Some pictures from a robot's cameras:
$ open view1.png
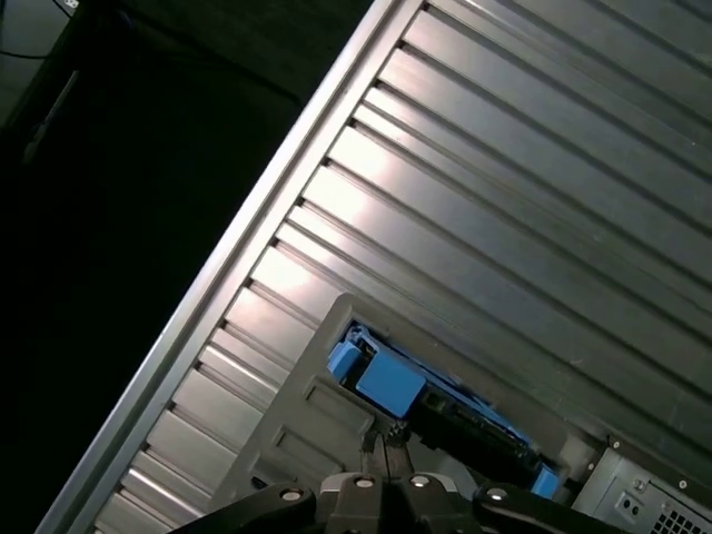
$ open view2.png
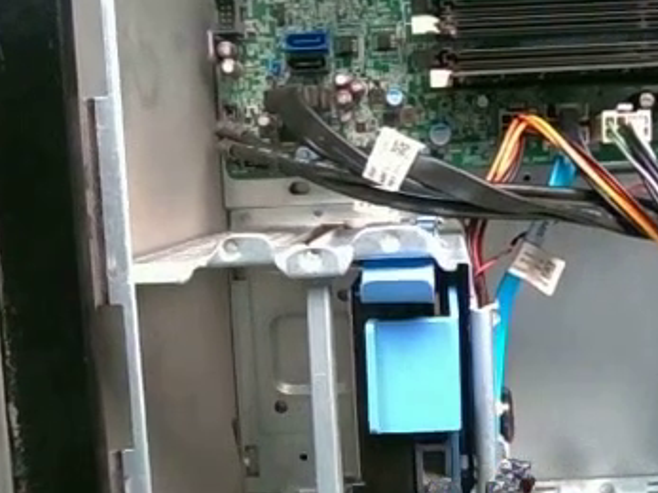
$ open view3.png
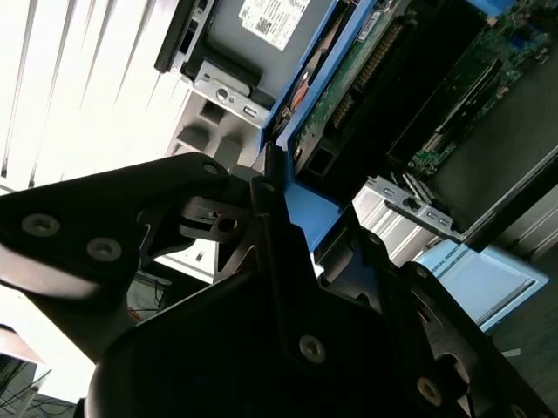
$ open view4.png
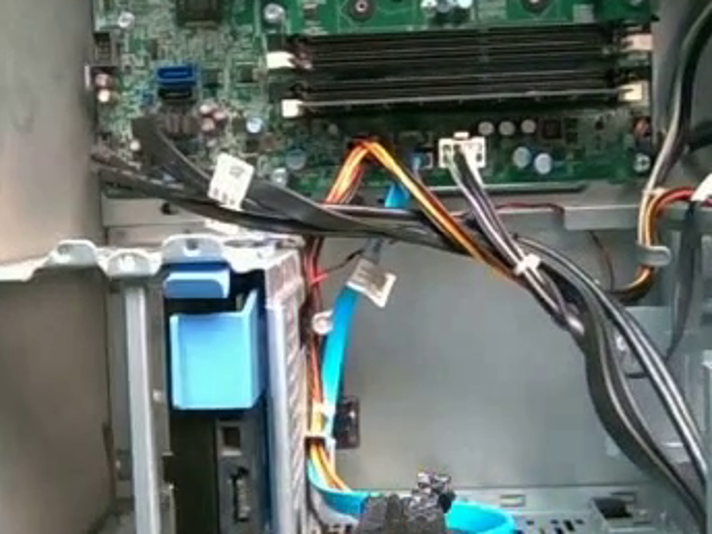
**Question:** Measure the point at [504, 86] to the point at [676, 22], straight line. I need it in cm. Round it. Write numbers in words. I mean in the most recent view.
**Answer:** nine centimetres

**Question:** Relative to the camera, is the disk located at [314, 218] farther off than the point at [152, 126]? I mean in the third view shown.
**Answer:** no

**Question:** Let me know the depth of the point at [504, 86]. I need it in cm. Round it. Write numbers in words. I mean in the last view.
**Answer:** thirty-four centimetres

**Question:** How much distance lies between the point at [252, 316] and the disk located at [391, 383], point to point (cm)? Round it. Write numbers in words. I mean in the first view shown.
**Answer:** nineteen centimetres

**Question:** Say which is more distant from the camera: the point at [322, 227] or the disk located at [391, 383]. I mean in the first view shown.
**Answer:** the point at [322, 227]

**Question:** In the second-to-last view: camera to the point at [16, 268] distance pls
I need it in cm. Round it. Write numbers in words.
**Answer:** six centimetres

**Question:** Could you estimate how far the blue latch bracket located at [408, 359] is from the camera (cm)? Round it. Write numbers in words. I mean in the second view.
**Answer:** seventeen centimetres

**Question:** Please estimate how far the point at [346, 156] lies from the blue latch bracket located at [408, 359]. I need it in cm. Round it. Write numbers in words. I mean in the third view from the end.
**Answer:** nine centimetres

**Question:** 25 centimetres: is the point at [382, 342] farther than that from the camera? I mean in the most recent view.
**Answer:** yes

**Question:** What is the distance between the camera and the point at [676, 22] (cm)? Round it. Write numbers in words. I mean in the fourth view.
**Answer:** thirty-five centimetres

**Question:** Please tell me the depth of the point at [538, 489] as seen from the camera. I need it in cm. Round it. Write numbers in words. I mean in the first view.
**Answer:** twenty centimetres

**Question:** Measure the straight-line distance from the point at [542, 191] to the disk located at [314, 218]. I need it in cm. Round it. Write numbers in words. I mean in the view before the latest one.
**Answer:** thirty centimetres

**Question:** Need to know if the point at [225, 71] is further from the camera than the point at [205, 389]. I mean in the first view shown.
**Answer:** yes

